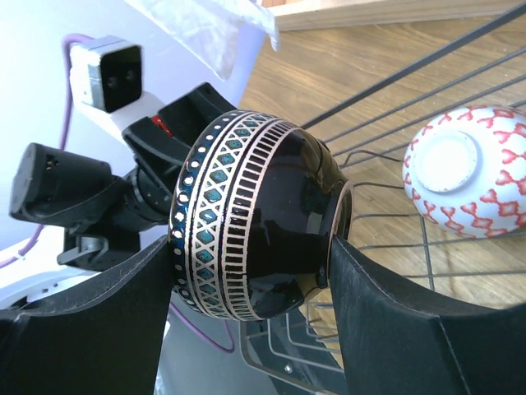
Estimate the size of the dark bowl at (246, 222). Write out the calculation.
True size ≈ 9.3 cm
Opposite edges: (241, 320), (278, 117)
Size in the image = √((278 - 241)² + (320 - 117)²) = 206 px
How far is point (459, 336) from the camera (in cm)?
4.7
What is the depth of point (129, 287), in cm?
9.1
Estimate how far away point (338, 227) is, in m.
0.150
